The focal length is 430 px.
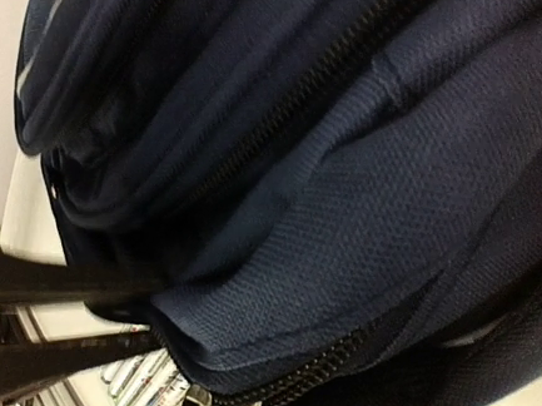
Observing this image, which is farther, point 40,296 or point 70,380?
point 70,380

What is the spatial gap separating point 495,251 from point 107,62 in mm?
90

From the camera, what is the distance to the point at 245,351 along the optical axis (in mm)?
67

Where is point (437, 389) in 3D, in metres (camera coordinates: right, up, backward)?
(0.041, -0.045, -0.093)

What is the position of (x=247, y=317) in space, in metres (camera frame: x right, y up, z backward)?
(-0.004, -0.018, -0.066)

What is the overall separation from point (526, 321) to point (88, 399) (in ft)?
1.11

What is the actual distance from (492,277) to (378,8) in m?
0.05

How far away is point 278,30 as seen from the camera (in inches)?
2.66

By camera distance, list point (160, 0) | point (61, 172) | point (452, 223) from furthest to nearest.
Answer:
1. point (61, 172)
2. point (160, 0)
3. point (452, 223)

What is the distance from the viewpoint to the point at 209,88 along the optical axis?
79 mm

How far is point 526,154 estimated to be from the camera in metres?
0.05

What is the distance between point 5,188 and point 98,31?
58.1 cm

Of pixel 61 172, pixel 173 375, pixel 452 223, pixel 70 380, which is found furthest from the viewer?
pixel 70 380

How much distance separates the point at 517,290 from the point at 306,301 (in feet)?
0.18

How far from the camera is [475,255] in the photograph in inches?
2.85

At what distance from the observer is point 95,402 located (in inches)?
11.96

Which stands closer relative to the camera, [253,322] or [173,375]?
[253,322]

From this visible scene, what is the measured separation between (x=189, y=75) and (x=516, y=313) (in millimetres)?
86

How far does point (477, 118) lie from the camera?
5.1cm

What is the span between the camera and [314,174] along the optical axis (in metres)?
0.06

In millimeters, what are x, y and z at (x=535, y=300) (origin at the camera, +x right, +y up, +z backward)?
(58, -22, -81)

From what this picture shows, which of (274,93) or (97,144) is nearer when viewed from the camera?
(274,93)

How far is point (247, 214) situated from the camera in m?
0.08
